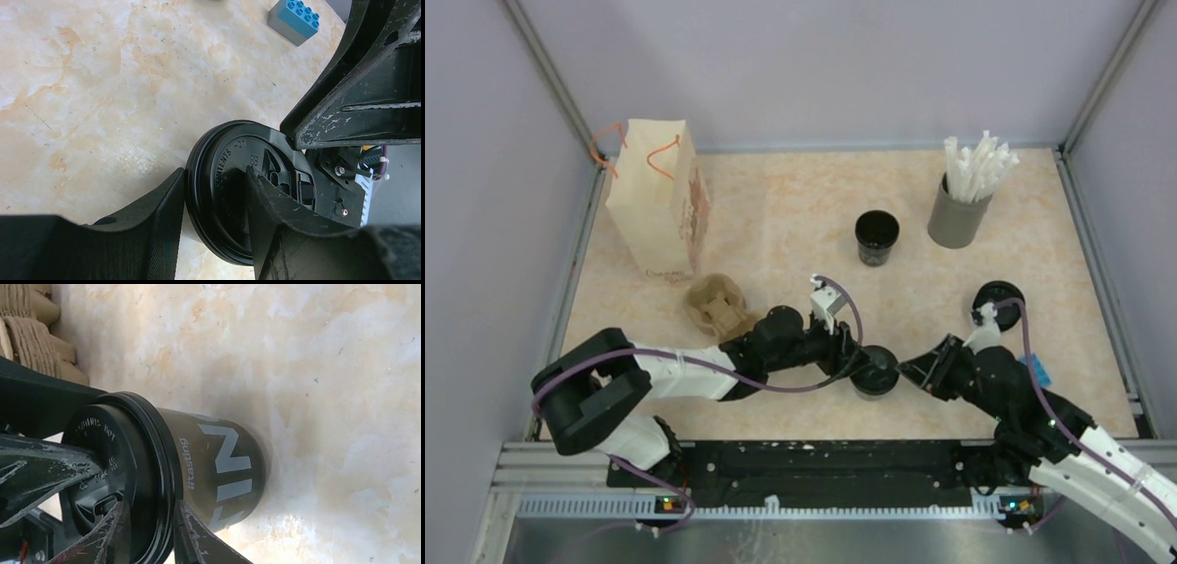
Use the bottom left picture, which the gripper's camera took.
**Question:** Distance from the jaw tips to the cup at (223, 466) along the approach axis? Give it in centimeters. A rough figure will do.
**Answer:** That'd be 4 centimeters.

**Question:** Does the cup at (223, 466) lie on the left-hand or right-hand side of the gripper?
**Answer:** I'm going with right.

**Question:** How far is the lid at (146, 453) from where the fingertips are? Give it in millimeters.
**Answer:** Something like 26 millimeters.

